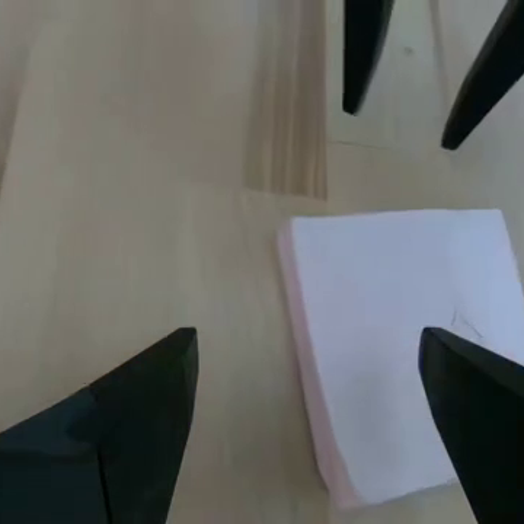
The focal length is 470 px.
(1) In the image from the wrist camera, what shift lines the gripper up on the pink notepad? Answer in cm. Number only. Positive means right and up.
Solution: [2.8, 0.4]
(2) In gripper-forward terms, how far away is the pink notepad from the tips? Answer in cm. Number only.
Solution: 3.3
